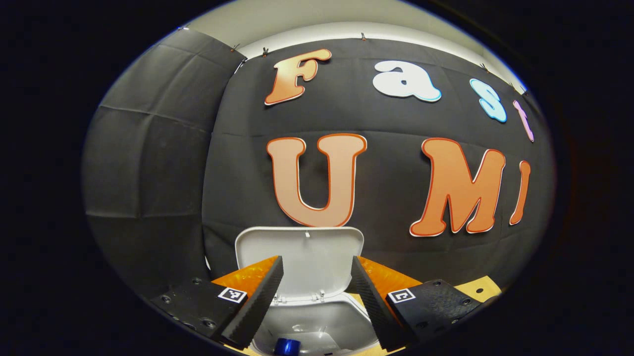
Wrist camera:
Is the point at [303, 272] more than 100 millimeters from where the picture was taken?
Yes.
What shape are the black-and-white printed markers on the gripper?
Roughly square
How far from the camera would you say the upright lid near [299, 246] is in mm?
234 millimeters.
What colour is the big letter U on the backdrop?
The letter U is orange.
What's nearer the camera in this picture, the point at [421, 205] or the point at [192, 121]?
The point at [421, 205].
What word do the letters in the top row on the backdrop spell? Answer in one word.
Fast
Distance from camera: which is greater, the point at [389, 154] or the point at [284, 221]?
The point at [284, 221].
